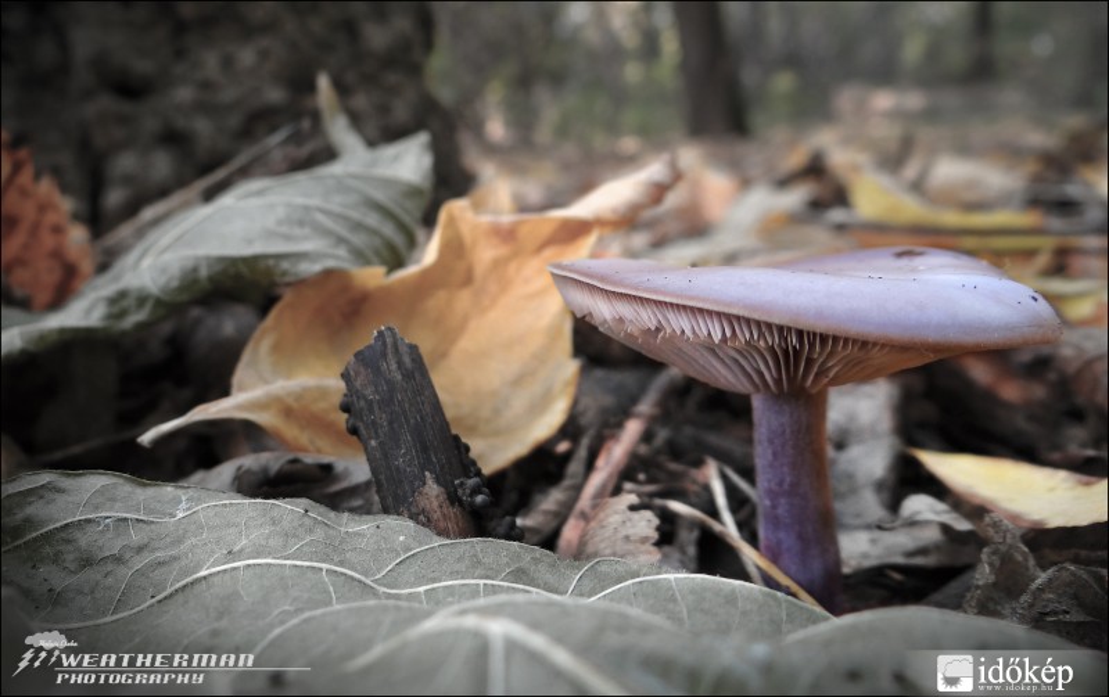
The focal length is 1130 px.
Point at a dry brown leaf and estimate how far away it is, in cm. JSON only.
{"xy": [449, 324], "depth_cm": 18.3}
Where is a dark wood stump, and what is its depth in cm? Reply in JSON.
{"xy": [415, 444], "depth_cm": 14.8}
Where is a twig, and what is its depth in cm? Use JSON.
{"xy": [182, 198], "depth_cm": 22.4}
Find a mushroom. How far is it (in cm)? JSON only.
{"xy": [803, 355], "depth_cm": 15.1}
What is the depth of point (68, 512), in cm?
13.7
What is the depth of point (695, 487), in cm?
18.5
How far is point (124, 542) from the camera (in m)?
0.136
